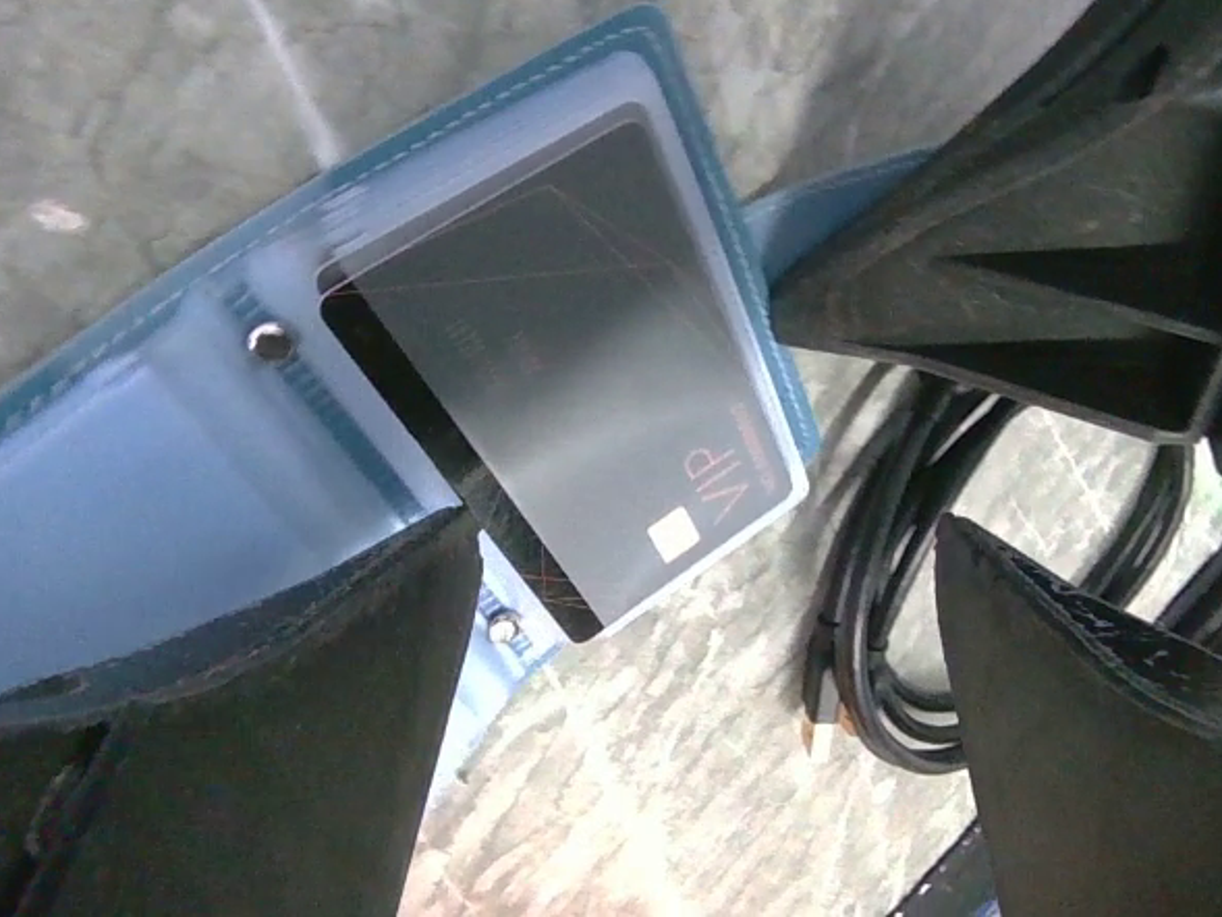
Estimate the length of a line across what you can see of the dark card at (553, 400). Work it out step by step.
Real size ≈ 5.6 cm
Edge pixels: (446, 474), (715, 291)
Apparent size = √((715 − 446)² + (474 − 291)²) = 325 px
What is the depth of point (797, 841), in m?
0.284
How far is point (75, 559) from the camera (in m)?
0.126
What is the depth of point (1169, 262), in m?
0.148
